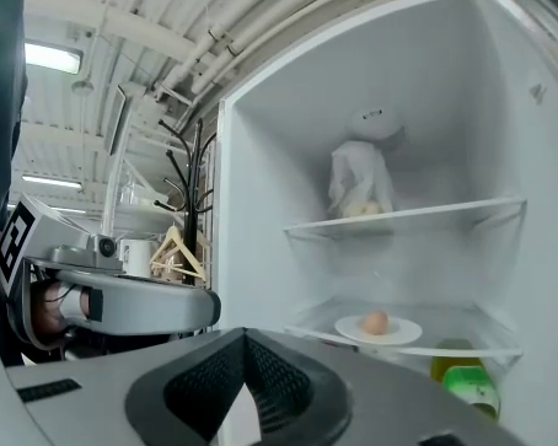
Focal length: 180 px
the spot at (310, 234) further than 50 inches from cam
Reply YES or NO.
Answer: NO
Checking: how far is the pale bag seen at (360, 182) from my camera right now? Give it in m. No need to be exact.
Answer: Its depth is about 0.40 metres.
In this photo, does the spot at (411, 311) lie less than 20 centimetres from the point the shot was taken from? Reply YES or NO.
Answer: NO
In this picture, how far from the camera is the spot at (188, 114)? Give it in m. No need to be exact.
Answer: I'd say 1.67 metres.
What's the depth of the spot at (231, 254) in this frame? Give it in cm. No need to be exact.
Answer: 27 centimetres.
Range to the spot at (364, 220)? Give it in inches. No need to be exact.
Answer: Looks like 12 inches.
